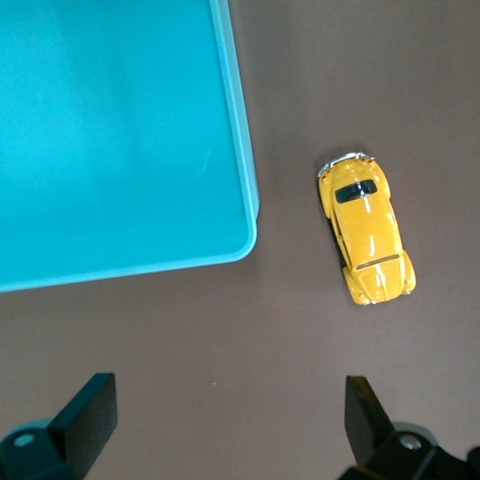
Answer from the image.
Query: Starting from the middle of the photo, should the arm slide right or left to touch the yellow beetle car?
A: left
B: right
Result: B
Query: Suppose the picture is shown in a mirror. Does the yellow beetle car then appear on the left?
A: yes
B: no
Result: A
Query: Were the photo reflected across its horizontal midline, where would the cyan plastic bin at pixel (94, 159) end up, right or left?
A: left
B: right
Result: A
